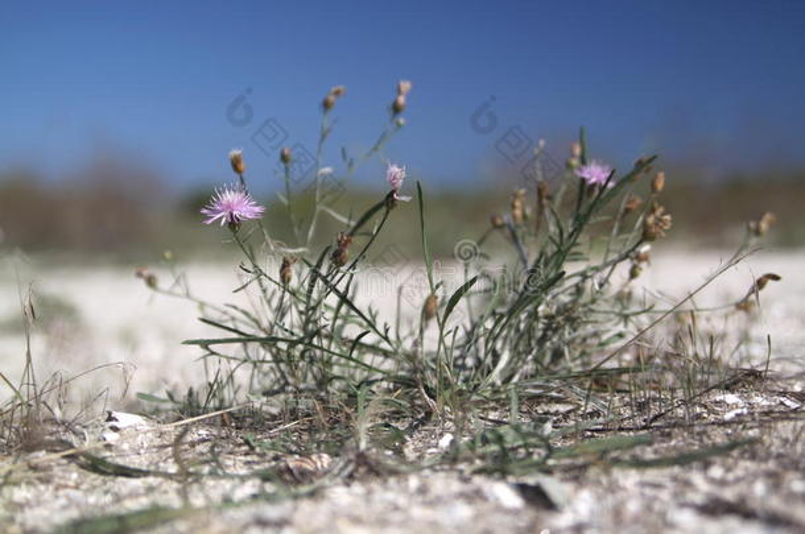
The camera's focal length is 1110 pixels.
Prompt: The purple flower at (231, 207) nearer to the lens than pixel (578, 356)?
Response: Yes.

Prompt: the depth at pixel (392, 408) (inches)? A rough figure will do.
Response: 21 inches.

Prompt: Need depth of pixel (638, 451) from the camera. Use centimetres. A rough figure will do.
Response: 46 centimetres.

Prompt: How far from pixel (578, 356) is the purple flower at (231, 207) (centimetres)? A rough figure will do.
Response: 21 centimetres.

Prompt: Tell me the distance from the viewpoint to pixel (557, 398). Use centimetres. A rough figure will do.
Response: 55 centimetres.

